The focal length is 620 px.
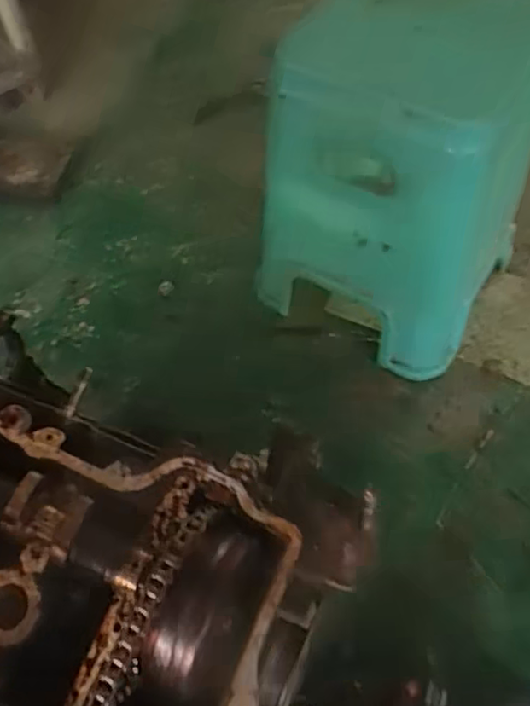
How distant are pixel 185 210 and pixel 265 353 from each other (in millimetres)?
355

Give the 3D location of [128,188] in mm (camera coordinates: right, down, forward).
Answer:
(-278, -335, 1255)

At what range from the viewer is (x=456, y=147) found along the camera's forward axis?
2.158 feet

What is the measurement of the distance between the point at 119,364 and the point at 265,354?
0.866 feet

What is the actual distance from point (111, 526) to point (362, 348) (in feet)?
2.330

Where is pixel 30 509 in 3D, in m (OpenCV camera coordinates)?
(-0.137, 0.091, 0.366)

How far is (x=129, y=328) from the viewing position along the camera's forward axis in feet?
3.695

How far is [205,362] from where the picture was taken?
3.507 ft

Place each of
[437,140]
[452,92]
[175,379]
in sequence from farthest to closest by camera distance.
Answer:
[175,379], [452,92], [437,140]

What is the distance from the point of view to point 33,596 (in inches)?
14.22

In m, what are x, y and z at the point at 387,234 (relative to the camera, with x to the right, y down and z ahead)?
(0.165, -0.160, 0.826)

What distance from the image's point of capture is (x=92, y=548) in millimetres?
353

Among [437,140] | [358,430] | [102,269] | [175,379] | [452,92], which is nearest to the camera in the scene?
[437,140]

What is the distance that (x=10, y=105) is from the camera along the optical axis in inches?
57.60

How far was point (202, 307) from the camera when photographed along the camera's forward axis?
1.115 m

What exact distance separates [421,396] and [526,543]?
0.828ft

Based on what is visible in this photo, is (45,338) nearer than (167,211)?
Yes

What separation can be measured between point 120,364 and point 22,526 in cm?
74.8

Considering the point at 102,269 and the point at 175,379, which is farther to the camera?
the point at 102,269

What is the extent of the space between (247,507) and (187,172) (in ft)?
3.403

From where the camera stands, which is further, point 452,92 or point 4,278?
point 4,278

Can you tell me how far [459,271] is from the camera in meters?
0.815

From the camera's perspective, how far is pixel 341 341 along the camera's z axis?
1.032 meters
